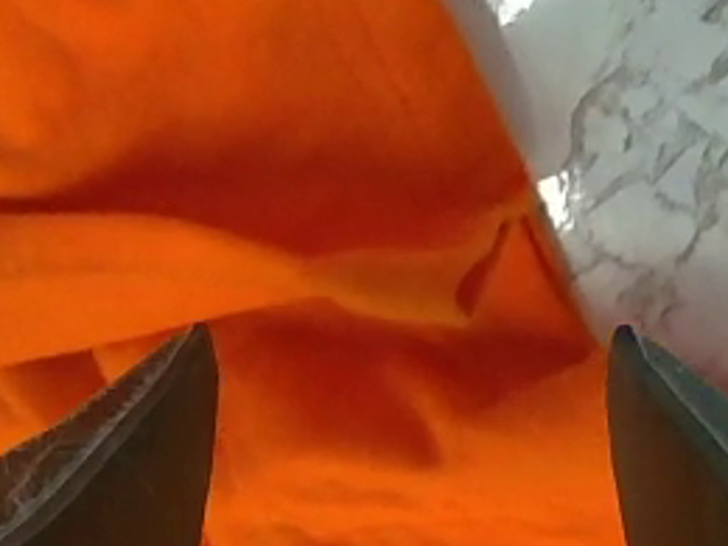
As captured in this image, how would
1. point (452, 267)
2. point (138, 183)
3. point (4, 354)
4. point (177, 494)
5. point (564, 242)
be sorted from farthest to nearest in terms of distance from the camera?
point (4, 354), point (138, 183), point (564, 242), point (452, 267), point (177, 494)

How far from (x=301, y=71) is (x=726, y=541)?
4.60 inches

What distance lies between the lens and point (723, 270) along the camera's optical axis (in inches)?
6.88

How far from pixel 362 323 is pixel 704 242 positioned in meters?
0.06

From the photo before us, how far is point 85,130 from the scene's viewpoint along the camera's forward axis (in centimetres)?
21.0

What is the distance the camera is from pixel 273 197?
0.20 meters

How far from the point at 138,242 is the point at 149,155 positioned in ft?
0.07

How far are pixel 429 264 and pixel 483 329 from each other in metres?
0.03

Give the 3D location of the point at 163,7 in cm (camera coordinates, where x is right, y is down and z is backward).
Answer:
(-3.5, -4.7, -19.2)

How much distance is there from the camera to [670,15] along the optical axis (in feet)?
0.52

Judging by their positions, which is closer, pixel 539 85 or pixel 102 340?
pixel 539 85

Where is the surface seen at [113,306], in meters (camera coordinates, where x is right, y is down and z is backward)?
(-0.047, 0.006, -0.209)

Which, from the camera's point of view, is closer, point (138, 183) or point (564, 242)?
point (564, 242)

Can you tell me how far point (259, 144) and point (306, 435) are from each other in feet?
0.17

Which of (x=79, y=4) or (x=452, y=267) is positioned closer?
(x=452, y=267)

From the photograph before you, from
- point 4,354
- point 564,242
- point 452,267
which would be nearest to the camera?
point 452,267

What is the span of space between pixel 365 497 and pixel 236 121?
0.07m

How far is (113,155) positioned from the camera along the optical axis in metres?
0.21

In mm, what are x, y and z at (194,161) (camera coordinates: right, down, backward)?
(-31, -21, -203)

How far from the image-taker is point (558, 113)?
174mm

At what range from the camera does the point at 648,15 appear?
0.16 m

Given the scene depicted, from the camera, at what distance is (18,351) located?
231 mm

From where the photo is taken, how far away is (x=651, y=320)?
0.19m
